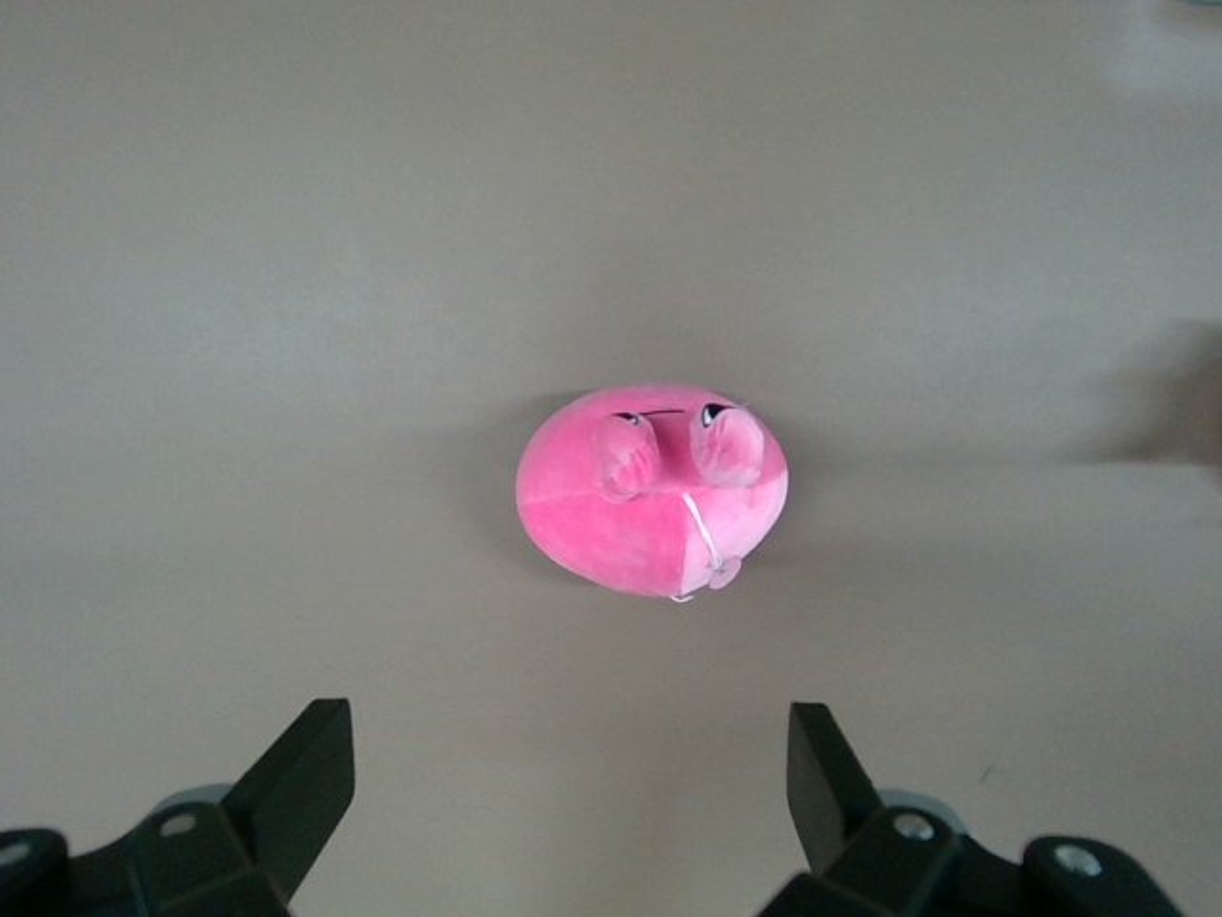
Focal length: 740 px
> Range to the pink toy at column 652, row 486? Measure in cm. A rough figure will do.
About 43 centimetres.
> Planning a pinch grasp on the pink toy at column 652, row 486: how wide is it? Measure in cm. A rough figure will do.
About 17 centimetres.
